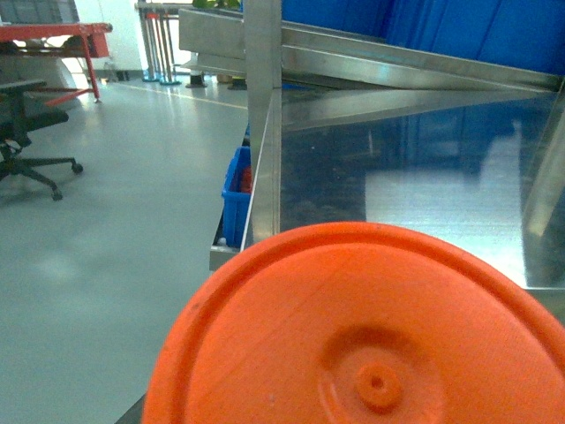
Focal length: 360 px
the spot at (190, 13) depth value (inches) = 25.2
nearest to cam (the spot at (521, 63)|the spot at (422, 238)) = spot at (422, 238)
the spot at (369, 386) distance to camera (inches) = 2.6
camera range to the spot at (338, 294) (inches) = 3.2
